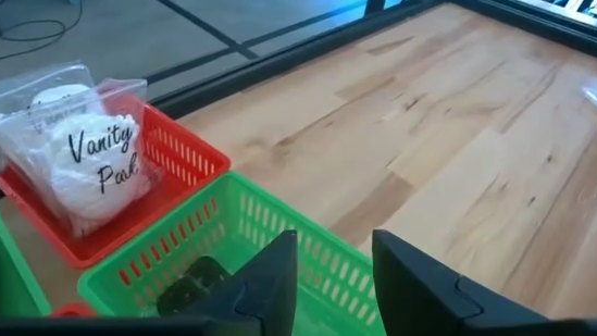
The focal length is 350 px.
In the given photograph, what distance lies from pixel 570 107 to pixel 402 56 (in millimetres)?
225

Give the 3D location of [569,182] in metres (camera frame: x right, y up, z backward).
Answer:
(0.273, -0.014, -0.343)

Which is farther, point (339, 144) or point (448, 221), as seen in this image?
point (339, 144)

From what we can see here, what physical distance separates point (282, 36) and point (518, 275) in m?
2.375

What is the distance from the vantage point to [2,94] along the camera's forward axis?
0.239 m

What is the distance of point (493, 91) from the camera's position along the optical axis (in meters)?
0.455

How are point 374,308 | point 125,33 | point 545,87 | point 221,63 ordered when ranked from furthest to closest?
point 125,33
point 221,63
point 545,87
point 374,308

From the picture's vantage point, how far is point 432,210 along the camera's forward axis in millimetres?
307

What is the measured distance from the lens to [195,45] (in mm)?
2249

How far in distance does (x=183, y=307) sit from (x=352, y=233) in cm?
13.8

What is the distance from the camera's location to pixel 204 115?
14.95 inches

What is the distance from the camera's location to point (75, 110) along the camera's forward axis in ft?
0.819

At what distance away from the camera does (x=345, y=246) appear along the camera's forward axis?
0.208 meters

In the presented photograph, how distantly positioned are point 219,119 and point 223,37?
212.8 cm

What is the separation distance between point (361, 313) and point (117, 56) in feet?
7.562

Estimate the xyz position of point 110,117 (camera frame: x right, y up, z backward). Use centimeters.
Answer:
(-13.6, 3.6, -25.9)

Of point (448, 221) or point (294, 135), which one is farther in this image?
point (294, 135)

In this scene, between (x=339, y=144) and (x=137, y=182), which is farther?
(x=339, y=144)

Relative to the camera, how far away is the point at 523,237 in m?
0.292

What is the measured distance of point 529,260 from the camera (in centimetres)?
27.6

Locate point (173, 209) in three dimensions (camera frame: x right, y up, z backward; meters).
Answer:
(-0.077, -0.026, -0.220)

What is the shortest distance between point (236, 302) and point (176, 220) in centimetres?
17.4

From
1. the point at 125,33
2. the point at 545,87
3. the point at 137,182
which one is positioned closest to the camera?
the point at 137,182
